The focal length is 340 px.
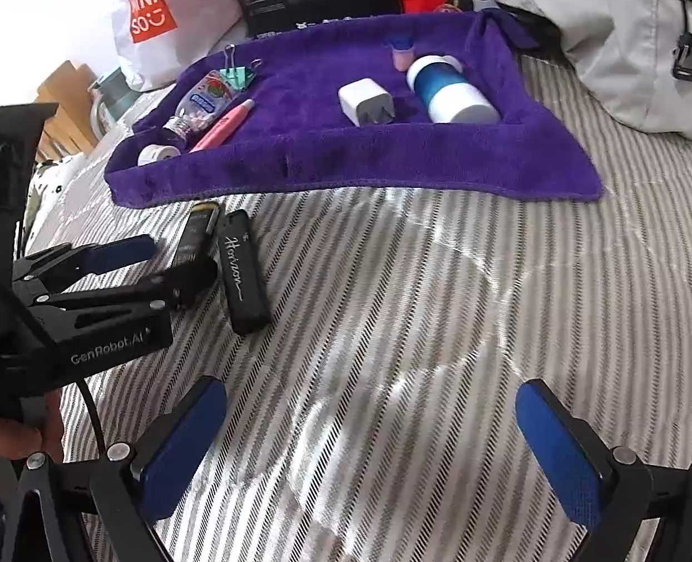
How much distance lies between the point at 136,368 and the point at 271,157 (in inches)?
5.95

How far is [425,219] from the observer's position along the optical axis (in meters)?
0.176

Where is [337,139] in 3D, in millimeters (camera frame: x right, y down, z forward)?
(-6, -76, 173)

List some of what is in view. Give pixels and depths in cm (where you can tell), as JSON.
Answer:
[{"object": "Horizon tube", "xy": [242, 269], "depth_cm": 17.6}, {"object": "towel", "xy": [449, 159], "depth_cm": 16.5}, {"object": "grey bag", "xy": [643, 25]}]

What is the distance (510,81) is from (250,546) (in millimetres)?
296

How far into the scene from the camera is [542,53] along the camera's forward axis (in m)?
0.240

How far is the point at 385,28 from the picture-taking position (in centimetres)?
26.7

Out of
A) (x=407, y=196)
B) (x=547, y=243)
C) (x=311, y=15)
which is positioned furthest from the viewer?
(x=311, y=15)

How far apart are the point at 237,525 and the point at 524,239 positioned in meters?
0.196

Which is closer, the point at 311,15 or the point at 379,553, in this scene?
the point at 379,553

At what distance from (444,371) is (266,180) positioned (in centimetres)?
15.2

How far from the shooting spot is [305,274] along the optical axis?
17.7 cm

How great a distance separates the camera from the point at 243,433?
0.467 feet

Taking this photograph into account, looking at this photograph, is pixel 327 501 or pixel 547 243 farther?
pixel 547 243

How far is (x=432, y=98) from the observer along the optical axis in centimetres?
18.0

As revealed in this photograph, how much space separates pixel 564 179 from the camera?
0.154m

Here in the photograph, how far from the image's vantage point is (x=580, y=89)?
20.7cm

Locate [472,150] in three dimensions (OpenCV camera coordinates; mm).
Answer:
(64, -67, 158)
